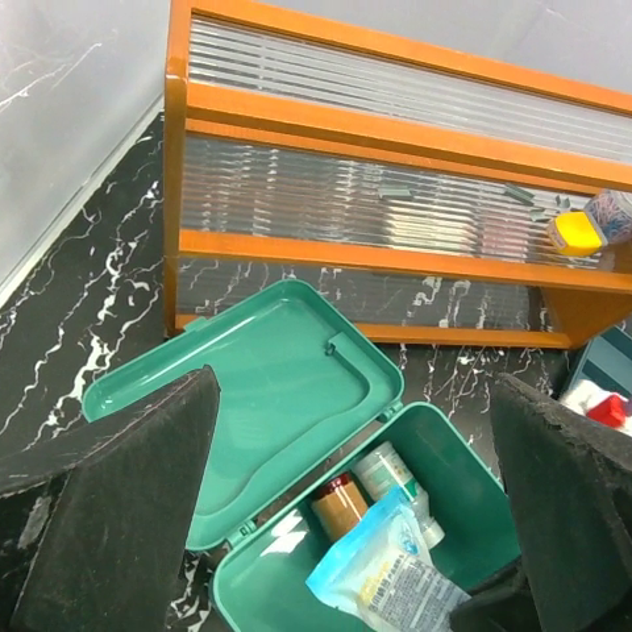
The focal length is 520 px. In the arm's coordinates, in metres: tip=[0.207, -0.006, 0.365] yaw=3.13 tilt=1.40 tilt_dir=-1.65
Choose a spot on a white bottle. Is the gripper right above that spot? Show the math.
White bottle: pixel (381, 470)
Going straight down, the gripper lands at: (239, 512)
Offset right in the picture ≈ 0.129 m
Offset up in the picture ≈ 0.054 m
Picture right, in the arm's axes = (cos(yaw), sin(yaw)) = (cos(3.13), sin(3.13)) = (-1.000, 0.012)
Picture up, in the arm's axes = (-sin(yaw), cos(yaw)) = (-0.012, -1.000)
Move = offset right × picture right + offset up × picture up = 0.129 × (-1.000, 0.012) + 0.054 × (-0.012, -1.000) = (-0.130, -0.052) m
New position = tip + move = (0.207, -0.006) + (-0.130, -0.052) = (0.077, -0.058) m
Length of the move = √((-0.130)² + (-0.052)²) = 0.140 m
Lined up (within 0.02 m)? 0.140 ≥ 0.02, so no
